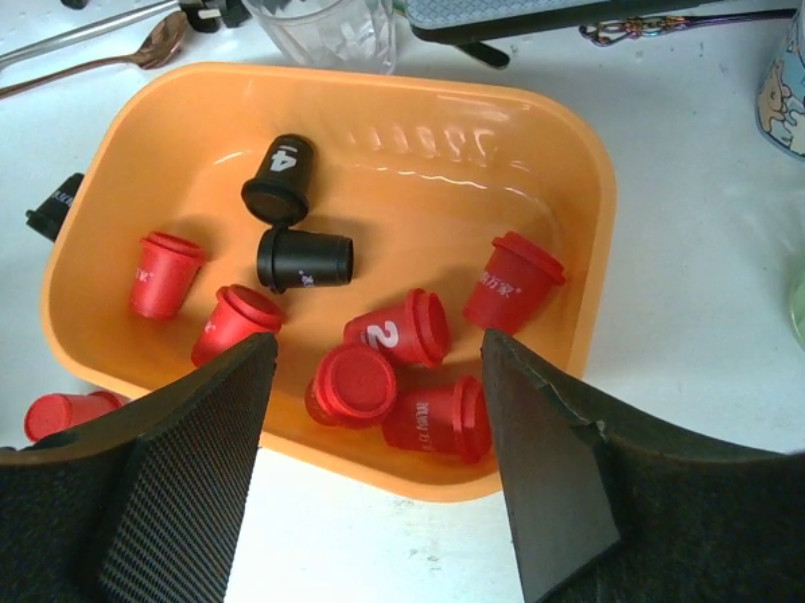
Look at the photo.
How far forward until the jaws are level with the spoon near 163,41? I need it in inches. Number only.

10.6

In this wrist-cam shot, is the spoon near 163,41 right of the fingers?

No

